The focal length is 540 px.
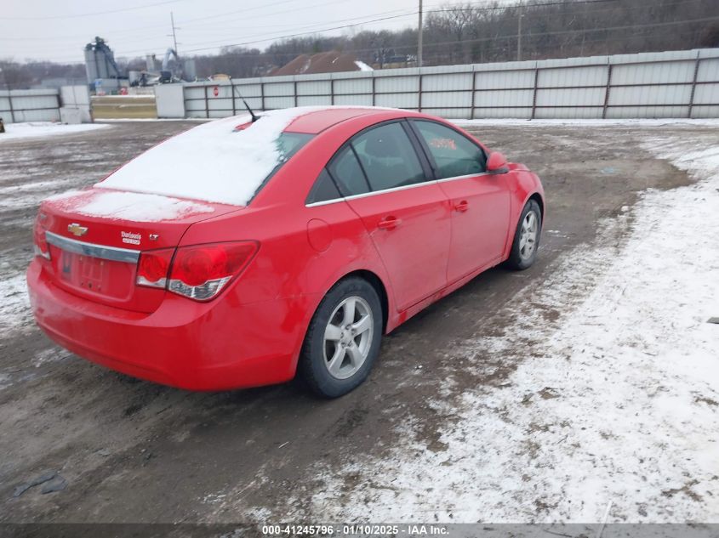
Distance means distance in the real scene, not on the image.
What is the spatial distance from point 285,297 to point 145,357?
0.71 metres

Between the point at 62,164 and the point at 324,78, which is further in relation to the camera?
the point at 324,78

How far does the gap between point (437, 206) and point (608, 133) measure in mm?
15772

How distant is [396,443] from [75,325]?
1752 mm

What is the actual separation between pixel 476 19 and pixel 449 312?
66.2 meters

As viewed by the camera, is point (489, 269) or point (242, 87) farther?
point (242, 87)

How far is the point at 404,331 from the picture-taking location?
4.09 metres

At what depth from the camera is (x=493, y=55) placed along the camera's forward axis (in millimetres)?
62812

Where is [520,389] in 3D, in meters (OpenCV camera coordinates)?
(0.93, 0.70, 3.16)

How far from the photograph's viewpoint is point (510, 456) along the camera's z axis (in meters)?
2.59

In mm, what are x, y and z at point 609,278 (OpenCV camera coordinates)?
(2275, 85, 4953)

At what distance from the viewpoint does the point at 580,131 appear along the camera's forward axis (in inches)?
733

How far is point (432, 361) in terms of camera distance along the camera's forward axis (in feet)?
11.7

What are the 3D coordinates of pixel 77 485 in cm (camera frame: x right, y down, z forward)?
(-131, 101, 253)

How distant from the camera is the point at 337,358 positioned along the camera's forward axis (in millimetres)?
3105

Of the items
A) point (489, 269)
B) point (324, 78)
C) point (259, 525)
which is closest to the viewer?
point (259, 525)

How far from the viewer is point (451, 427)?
2832mm

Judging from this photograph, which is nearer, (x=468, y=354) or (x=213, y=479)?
(x=213, y=479)

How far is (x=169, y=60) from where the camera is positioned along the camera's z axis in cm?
6294

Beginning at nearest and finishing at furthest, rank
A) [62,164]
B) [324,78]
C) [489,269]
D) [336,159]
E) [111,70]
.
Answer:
[336,159] → [489,269] → [62,164] → [324,78] → [111,70]

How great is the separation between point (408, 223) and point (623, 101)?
2535 cm

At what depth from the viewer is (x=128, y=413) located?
3109mm

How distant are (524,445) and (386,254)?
52.2 inches
